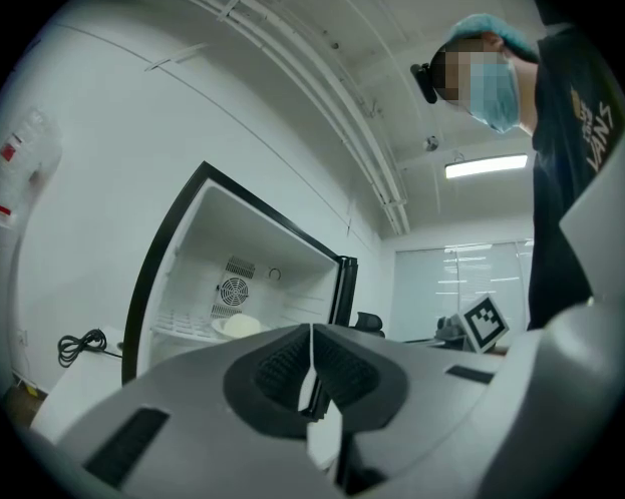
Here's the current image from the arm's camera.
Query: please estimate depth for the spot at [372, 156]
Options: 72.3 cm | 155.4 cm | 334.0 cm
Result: 155.4 cm
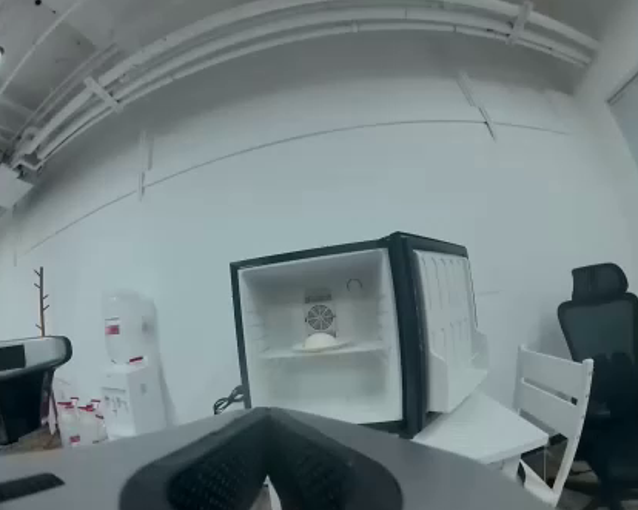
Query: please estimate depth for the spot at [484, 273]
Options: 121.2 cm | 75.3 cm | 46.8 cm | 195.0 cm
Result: 121.2 cm
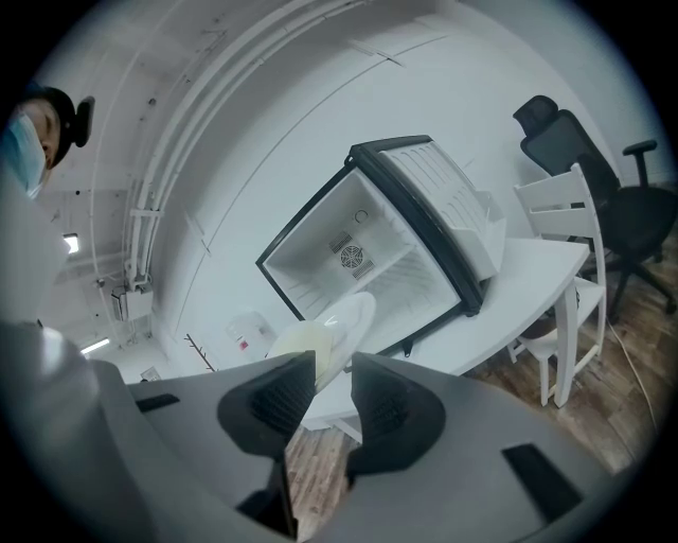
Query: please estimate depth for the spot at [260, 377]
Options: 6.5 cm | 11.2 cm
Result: 6.5 cm
